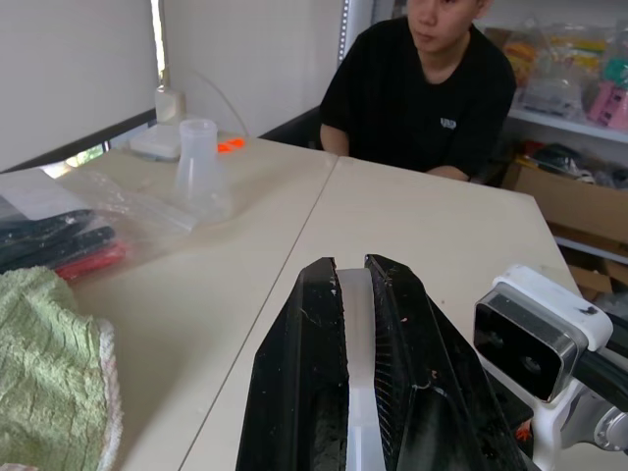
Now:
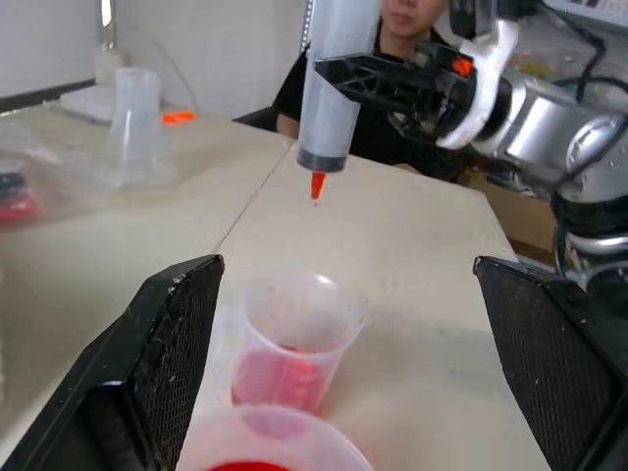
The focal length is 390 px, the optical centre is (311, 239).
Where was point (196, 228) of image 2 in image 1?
[257, 260]
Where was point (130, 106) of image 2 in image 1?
[192, 154]
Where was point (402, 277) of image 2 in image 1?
[450, 296]
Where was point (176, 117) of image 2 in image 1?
[228, 145]
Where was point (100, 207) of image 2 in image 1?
[174, 247]
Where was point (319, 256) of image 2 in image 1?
hidden
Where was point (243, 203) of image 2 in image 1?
[297, 231]
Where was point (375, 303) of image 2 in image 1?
hidden
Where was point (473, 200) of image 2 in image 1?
[523, 206]
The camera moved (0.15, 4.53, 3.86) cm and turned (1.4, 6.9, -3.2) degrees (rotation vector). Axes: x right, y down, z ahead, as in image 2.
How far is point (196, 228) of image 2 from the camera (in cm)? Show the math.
Same point in image 1: (257, 260)
Lens distortion: small
Without the rotation = (257, 260) rotated by (-1.4, -6.9, 3.2) degrees = (207, 266)
Parallax in y = 266 - 228 = 38 px
Pixels from centre = 266 - 239 = 27 px
Depth = (focal length × move down - pixels from centre × move ahead) / parallax = (390 × 4.53 - 27 × 3.86) / 38 = (1766.7 - 104.22) / 38 = 1662.48 / 38 = 43.7 cm
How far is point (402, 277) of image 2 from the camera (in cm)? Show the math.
Same point in image 1: (450, 296)
Lens distortion: small
Without the rotation = (450, 296) rotated by (-1.4, -6.9, 3.2) degrees = (396, 310)
Parallax in y = 310 - 277 = 33 px
Pixels from centre = 310 - 239 = 71 px
Depth = (focal length × move down - pixels from centre × move ahead) / parallax = (390 × 4.53 - 71 × 3.86) / 33 = (1766.7 - 274.06) / 33 = 1492.64 / 33 = 45.2 cm
